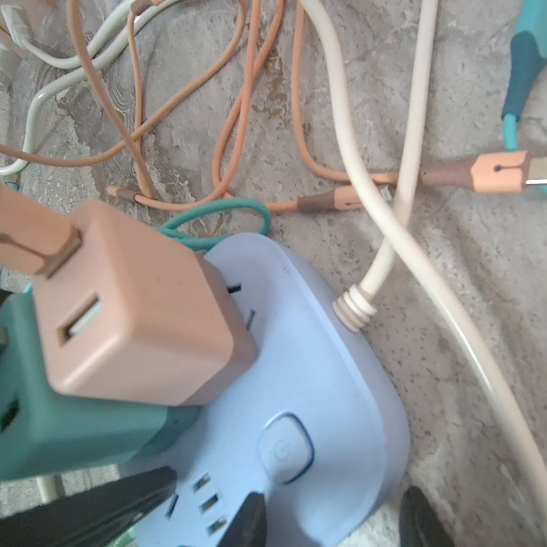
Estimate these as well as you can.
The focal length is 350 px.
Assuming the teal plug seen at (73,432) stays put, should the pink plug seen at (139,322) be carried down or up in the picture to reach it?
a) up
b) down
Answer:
b
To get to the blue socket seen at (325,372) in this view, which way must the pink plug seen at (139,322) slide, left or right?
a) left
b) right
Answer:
b
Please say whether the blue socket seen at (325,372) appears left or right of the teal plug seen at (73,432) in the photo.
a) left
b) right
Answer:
b
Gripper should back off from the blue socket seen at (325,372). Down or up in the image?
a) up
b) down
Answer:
b
